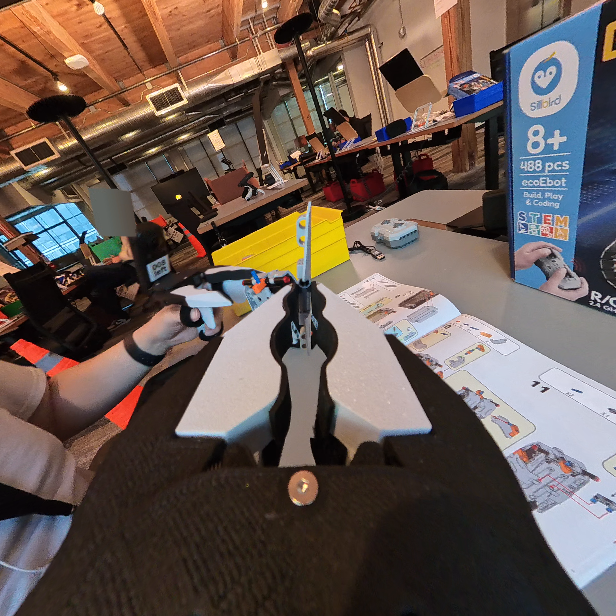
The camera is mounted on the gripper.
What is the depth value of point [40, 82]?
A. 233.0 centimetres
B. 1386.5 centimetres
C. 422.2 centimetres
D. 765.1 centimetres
C. 422.2 centimetres
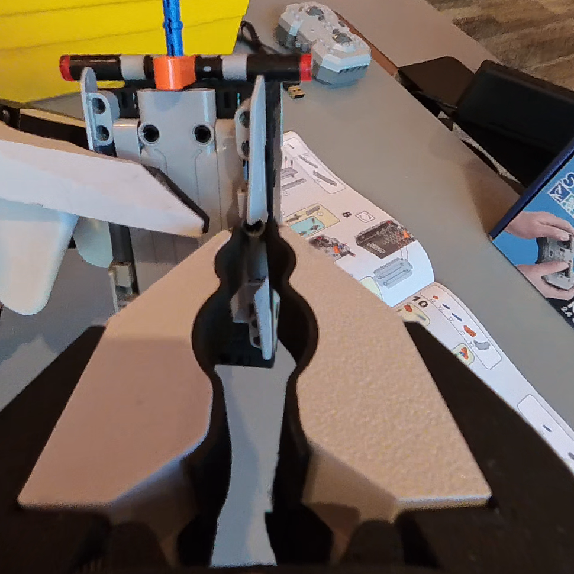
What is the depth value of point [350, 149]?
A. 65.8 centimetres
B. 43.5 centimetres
B. 43.5 centimetres
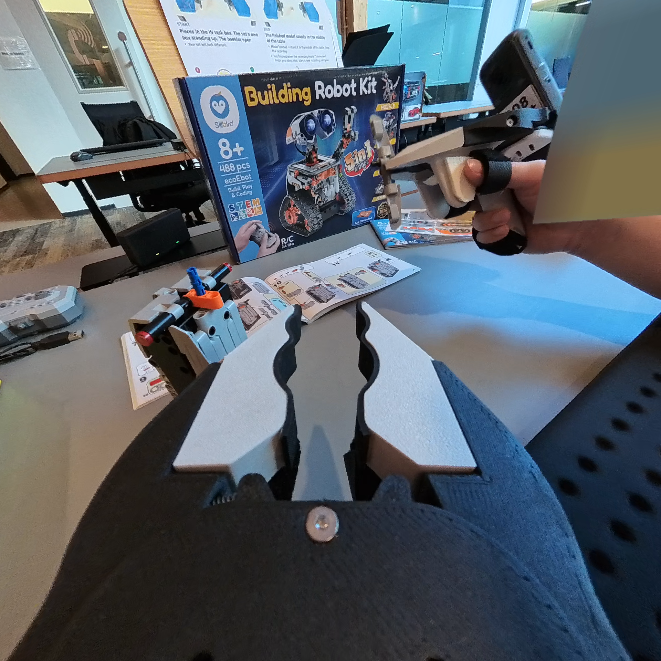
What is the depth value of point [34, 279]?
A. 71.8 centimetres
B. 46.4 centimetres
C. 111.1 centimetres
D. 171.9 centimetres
B. 46.4 centimetres
